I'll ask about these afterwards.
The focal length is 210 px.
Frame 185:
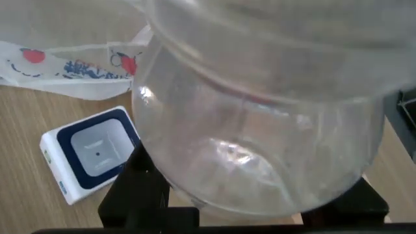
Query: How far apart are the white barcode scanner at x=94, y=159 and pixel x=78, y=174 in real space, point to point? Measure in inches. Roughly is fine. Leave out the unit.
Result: 1
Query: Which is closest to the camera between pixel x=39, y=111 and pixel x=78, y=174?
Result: pixel x=78, y=174
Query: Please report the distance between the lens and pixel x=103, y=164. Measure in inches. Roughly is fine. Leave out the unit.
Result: 11
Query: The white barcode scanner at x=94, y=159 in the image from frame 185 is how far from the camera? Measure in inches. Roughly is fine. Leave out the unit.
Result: 11
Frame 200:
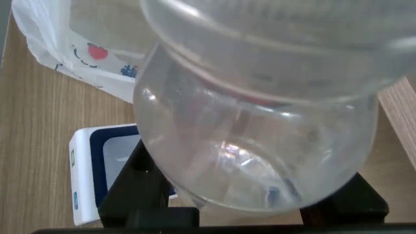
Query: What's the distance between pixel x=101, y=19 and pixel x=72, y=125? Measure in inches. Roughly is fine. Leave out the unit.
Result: 8
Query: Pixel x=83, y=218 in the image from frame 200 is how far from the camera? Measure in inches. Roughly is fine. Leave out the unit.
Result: 8
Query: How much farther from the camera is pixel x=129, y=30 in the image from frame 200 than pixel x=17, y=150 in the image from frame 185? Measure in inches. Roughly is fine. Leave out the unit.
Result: 3
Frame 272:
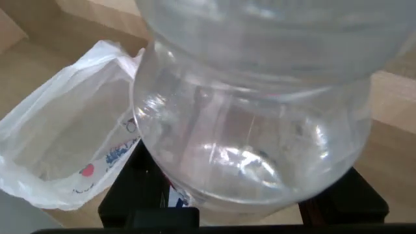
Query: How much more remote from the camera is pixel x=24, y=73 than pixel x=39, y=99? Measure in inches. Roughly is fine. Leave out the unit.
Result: 8
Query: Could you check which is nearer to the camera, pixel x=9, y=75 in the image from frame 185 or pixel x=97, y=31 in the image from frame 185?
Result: pixel x=9, y=75 in the image from frame 185
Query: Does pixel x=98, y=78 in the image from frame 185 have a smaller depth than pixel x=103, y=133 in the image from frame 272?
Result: Yes
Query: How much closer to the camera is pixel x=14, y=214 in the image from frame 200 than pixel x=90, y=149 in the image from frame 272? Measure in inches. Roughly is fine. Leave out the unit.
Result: 10
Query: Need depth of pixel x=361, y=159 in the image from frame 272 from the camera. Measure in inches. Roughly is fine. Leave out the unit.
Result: 16
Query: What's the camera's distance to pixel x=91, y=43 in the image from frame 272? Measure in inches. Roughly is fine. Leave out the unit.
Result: 25
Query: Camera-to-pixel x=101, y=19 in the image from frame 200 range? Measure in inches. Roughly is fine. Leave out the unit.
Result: 14
